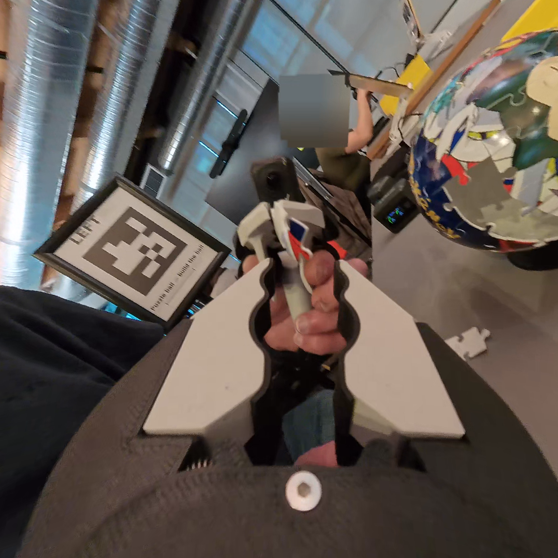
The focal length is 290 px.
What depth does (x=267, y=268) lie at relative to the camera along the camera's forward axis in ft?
0.404

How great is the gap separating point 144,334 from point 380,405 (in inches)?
16.05

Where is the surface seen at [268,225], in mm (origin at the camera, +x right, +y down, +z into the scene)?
(-5, -31, 177)

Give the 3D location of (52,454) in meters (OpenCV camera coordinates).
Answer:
(-0.172, 0.137, 0.236)

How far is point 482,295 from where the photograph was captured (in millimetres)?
226

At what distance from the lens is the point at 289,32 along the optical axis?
4160 millimetres

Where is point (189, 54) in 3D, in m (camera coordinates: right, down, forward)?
(-1.149, -2.985, 4.153)

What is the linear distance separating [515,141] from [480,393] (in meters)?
0.142

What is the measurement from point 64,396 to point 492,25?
1598mm

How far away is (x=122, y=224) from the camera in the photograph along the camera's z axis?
0.693m

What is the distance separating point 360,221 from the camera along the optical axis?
6.899 ft

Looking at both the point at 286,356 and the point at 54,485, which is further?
the point at 286,356

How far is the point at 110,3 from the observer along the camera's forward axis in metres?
3.011

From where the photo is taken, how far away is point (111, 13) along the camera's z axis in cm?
304.8

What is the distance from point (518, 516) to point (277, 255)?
202mm

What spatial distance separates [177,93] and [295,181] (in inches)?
198.53

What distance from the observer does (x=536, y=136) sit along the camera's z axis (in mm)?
136

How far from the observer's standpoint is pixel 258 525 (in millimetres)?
44

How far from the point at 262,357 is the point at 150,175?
17.243ft
